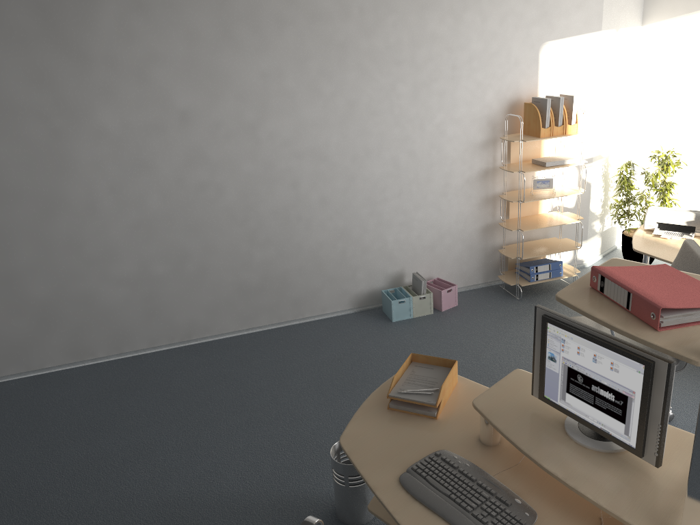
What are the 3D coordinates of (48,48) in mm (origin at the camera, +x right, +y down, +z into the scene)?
(-2000, -1420, 4017)

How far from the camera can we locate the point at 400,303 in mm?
5026

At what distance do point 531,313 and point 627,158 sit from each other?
217 cm

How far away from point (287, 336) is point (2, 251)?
218 cm

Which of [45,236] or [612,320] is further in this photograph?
[45,236]

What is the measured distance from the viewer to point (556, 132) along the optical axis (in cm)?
491

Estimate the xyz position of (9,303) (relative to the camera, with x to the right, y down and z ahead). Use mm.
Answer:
(-2503, 299, 4462)

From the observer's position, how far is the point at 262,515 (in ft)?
10.2

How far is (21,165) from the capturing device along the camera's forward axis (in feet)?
13.8

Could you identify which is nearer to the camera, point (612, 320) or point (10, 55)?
point (612, 320)

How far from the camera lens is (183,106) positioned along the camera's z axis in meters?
4.37

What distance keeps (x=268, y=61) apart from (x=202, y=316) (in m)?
2.06

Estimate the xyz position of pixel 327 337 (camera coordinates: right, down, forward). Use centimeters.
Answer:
(-18, 60, 489)

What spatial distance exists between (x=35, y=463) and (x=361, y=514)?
6.75 feet

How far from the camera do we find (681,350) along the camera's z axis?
59.6 inches

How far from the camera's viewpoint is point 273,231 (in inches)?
192

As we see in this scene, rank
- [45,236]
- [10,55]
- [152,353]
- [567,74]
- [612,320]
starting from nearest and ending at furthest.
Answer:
[612,320]
[10,55]
[45,236]
[152,353]
[567,74]

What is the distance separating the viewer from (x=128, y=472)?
3.50 metres

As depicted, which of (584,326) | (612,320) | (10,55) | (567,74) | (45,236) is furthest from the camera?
(567,74)

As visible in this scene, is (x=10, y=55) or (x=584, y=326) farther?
(x=10, y=55)

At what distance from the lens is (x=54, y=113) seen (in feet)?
13.6

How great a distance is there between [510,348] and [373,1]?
2776 mm

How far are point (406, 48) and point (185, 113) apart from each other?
176 cm
